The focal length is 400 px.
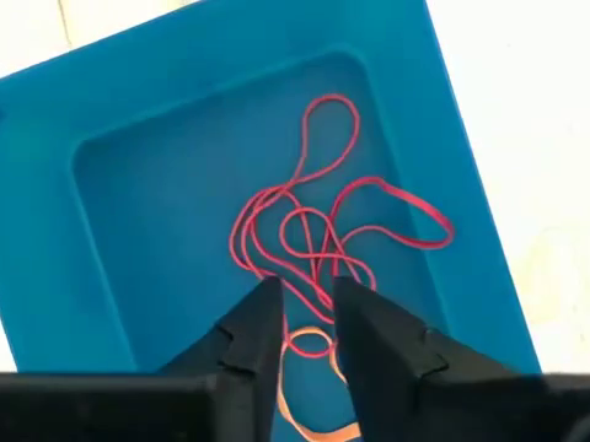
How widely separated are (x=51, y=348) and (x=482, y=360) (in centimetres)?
17.0

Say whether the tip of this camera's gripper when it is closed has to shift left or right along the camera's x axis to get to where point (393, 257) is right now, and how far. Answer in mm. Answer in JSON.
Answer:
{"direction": "right", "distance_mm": 47}

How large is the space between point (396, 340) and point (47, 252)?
172 mm

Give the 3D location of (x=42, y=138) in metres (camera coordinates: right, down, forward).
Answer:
(-0.124, -0.041, 0.185)

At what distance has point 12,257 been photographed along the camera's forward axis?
15.8 centimetres

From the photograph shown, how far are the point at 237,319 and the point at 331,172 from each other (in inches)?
5.48

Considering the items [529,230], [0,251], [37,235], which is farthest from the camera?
[529,230]

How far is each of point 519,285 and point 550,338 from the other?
0.099ft

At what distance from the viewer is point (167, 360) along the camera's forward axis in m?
0.210

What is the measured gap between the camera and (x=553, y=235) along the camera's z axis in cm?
20.3

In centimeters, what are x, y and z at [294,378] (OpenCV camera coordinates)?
(-0.1, 8.3, 20.8)

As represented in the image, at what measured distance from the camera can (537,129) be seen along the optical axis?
202mm

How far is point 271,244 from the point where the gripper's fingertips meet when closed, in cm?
9.8

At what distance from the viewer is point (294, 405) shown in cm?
20.9

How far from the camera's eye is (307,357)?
8.18 inches

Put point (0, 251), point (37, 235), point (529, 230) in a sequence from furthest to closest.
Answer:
point (529, 230) → point (37, 235) → point (0, 251)

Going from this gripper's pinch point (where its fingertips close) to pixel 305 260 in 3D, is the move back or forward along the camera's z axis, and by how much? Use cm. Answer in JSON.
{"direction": "forward", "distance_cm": 9.6}

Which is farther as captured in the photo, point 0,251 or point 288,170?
point 288,170

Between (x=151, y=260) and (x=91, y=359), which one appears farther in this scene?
(x=151, y=260)

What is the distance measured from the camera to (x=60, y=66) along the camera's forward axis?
0.489 feet

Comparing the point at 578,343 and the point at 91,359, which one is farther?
the point at 578,343

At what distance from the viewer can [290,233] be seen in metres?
0.206

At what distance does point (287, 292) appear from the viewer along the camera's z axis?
20.7 cm

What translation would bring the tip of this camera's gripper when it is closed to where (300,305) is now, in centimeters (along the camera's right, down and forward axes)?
(0.0, 2.4, 9.7)

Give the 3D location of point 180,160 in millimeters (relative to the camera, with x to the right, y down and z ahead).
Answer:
(-61, -32, 206)

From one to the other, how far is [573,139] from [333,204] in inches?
4.71

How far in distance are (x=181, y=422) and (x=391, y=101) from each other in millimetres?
186
